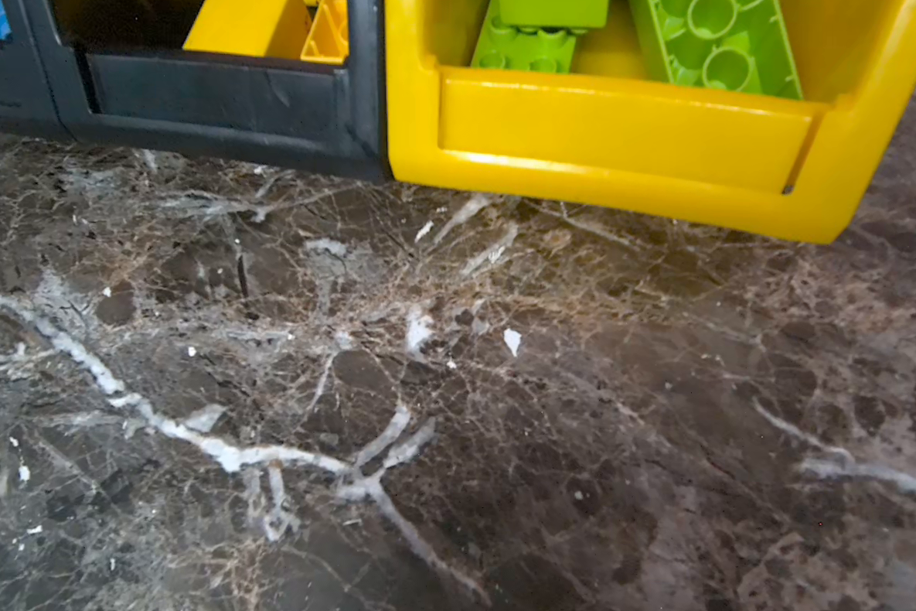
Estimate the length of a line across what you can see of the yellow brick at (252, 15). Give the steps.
Physical span ≈ 3.7 cm
Opposite edges: (199, 12), (309, 20)
Span in the image = √((309 - 199)² + (20 - 12)²) = 110 px
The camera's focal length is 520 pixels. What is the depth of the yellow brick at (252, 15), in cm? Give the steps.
Distance from the camera = focal length · physical span / span in the image = 520 · 3.7 / 110 = 17.5 cm
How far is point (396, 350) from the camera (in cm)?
16.7
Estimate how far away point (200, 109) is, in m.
0.165
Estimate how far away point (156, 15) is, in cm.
19.4
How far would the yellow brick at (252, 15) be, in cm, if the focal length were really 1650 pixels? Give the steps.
Distance from the camera = focal length · physical span / span in the image = 1650 · 3.7 / 110 = 55.5 cm
